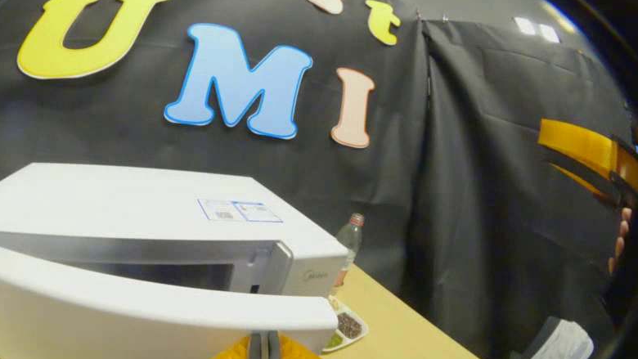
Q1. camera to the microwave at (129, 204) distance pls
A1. About 219 millimeters

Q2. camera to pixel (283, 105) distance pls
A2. About 697 millimeters

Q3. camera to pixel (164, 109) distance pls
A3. About 504 millimeters

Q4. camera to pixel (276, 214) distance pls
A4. About 317 millimeters

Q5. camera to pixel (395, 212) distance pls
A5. About 1006 millimeters

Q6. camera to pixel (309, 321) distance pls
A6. About 134 millimeters

